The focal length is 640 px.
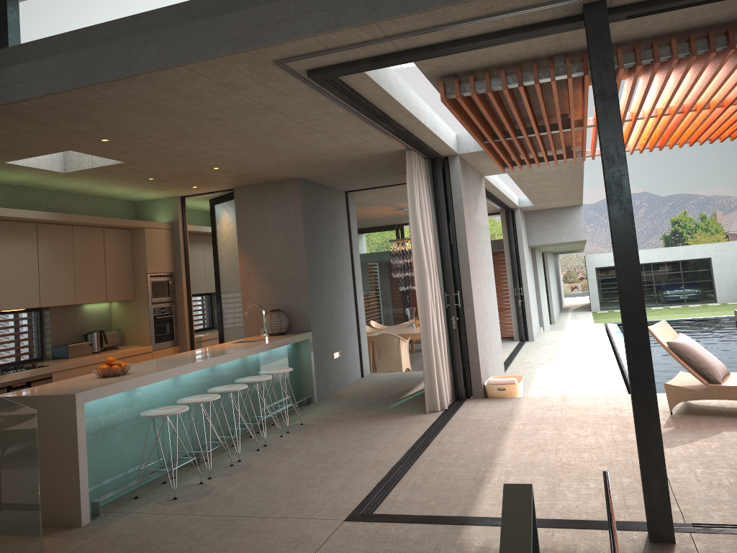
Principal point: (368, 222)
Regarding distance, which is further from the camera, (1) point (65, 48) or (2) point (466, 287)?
(2) point (466, 287)

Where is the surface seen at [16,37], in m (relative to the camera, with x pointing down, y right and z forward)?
(-1.48, -2.80, 5.05)

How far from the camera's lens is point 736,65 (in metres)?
4.42

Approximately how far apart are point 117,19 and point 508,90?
2851 millimetres

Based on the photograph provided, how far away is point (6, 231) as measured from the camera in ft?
22.1

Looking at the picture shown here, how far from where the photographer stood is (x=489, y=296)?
9.01m

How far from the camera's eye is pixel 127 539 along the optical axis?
4.06 m

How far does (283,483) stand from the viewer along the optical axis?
4934 mm

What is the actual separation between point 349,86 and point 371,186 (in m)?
5.25

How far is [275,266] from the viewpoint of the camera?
8.57m

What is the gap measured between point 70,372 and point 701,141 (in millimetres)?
7719

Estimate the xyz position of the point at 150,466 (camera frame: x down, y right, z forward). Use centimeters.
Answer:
(204, -183, 535)

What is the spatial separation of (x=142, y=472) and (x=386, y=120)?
139 inches

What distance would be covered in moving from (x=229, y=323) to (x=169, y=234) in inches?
60.9

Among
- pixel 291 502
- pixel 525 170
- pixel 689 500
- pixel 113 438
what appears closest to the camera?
pixel 689 500

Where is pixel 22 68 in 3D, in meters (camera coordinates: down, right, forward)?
(-1.06, -2.39, 4.39)

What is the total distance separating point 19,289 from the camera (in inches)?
268

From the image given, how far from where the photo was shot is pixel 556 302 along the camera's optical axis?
2973 centimetres

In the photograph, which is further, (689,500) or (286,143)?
(286,143)

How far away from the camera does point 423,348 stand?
23.2 feet

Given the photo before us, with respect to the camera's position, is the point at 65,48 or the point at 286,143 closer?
the point at 65,48

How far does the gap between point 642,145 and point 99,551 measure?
22.0 feet

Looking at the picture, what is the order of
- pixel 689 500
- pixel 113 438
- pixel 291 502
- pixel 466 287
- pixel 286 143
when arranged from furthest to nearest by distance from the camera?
pixel 466 287 > pixel 286 143 > pixel 113 438 > pixel 291 502 > pixel 689 500
